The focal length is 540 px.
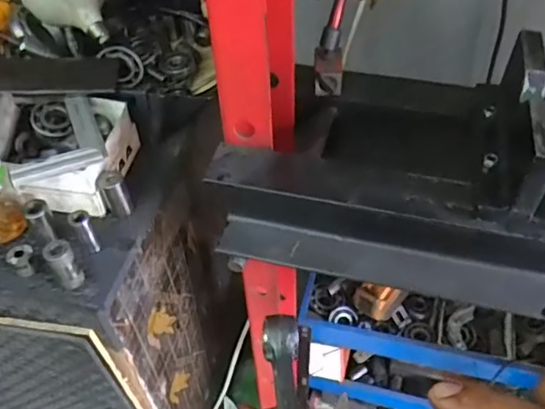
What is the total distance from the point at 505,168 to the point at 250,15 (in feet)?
0.842

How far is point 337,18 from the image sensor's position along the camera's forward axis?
54.6 cm

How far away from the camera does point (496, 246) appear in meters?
0.568

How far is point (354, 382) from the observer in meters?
1.114

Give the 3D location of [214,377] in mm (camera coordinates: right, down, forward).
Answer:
(-121, 359, 1127)

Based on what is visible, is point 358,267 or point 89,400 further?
point 89,400

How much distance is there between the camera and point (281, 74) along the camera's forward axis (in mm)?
577

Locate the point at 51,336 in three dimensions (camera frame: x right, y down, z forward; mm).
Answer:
(-247, 148, 609)

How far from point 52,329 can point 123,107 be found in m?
0.287

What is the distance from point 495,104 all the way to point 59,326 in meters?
0.519

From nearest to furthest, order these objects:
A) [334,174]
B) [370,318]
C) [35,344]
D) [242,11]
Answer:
1. [242,11]
2. [334,174]
3. [35,344]
4. [370,318]

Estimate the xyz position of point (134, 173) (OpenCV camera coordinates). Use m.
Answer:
(-0.184, -0.042, 0.725)

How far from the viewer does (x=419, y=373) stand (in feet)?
3.605

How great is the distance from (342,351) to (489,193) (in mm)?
681

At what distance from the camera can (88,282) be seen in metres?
0.607

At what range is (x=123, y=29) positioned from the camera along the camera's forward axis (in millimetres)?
867

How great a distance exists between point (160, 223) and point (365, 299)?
1.341 ft

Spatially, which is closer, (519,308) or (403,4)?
(519,308)

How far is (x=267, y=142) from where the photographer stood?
537 millimetres

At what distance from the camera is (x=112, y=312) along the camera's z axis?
2.027 ft

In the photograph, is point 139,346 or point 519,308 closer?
point 519,308

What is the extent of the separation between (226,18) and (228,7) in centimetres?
1.0

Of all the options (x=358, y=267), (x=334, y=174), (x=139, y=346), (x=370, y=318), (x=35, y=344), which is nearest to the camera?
(x=334, y=174)
